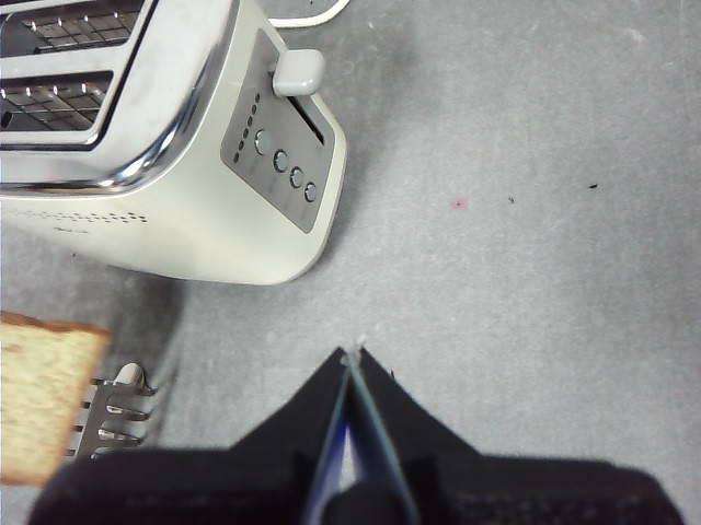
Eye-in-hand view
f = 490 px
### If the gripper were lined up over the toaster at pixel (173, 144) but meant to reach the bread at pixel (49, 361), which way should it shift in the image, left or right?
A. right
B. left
B. left

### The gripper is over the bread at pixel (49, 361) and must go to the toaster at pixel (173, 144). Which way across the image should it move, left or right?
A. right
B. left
A. right

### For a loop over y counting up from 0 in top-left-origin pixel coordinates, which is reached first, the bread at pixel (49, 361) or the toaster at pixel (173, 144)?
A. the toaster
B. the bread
A. the toaster

